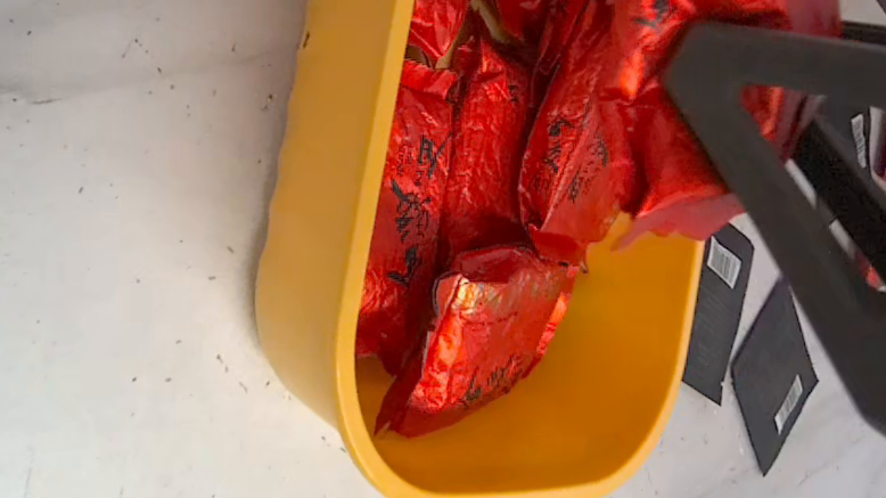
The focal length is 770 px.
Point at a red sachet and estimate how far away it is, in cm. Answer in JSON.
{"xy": [499, 293], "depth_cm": 24.7}
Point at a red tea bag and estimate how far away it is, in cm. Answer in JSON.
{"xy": [415, 179], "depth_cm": 25.7}
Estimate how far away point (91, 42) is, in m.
0.212
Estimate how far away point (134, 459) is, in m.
0.226
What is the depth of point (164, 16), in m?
0.224
